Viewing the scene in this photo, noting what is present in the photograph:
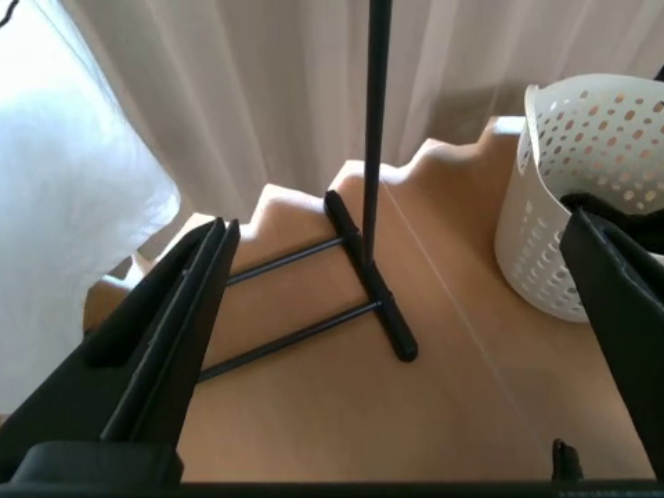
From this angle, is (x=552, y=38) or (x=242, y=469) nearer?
(x=242, y=469)

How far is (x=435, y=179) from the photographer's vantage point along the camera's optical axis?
3.577 ft

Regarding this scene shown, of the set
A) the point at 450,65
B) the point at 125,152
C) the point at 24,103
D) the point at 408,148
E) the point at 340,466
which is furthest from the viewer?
the point at 408,148

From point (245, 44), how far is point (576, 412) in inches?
33.50

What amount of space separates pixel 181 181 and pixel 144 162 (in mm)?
300

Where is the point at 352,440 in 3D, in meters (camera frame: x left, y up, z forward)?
(-0.037, -0.337, 0.796)

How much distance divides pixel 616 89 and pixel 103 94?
83.1 cm

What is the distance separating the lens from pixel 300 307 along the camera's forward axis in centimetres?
93.0

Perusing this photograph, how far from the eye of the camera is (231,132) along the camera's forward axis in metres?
0.81

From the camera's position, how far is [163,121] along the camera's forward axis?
72.1 centimetres

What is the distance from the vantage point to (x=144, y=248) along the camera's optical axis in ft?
3.07

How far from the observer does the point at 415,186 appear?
1.08 meters

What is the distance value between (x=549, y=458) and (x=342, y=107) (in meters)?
0.76

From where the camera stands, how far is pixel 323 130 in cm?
89.1

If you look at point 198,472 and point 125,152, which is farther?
point 198,472

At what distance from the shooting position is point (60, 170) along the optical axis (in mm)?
500

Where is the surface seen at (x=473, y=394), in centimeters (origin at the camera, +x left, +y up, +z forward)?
(-26.3, -27.0, 81.9)

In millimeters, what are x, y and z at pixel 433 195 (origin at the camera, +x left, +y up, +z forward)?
(-243, 128, 1064)

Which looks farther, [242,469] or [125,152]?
[242,469]

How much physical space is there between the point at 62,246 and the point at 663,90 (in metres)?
0.98

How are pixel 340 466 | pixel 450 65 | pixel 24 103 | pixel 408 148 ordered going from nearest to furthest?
1. pixel 24 103
2. pixel 340 466
3. pixel 450 65
4. pixel 408 148

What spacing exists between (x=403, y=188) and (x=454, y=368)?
443 mm

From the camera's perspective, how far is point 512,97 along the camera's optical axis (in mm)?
1070
